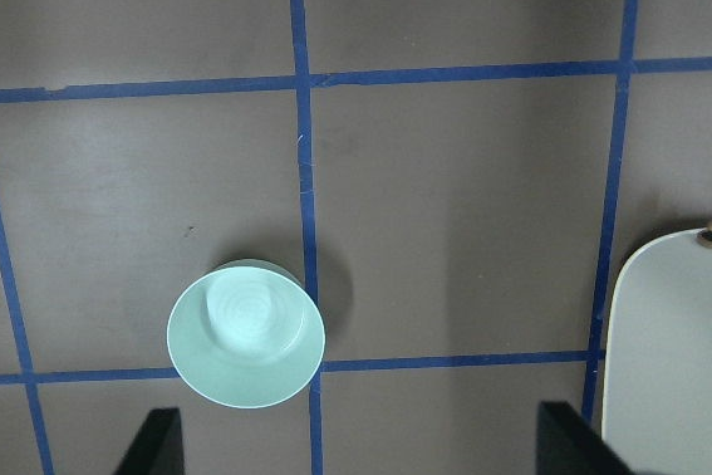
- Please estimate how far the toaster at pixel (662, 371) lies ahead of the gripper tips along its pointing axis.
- 32.2 centimetres
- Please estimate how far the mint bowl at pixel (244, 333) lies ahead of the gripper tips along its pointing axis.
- 32.1 centimetres
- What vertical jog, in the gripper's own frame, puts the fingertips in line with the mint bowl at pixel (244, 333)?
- 8.4 centimetres down
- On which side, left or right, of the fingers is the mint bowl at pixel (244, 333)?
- left
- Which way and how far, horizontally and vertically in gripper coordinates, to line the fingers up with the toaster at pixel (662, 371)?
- 28.3 centimetres to the right, 11.7 centimetres down
